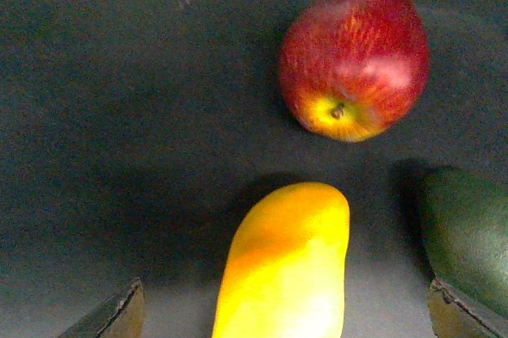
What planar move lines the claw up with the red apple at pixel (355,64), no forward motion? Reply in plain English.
The lateral and vertical move bringing the gripper in line with the red apple at pixel (355,64) is 3.5 cm right and 5.1 cm up.

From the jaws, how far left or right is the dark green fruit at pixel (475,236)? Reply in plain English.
Seen from the wrist camera, the dark green fruit at pixel (475,236) is offset from the fingertips by 9.6 cm right.

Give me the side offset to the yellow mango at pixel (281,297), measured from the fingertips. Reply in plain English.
The arm's lateral step to align the jaws with the yellow mango at pixel (281,297) is 0.4 cm right.

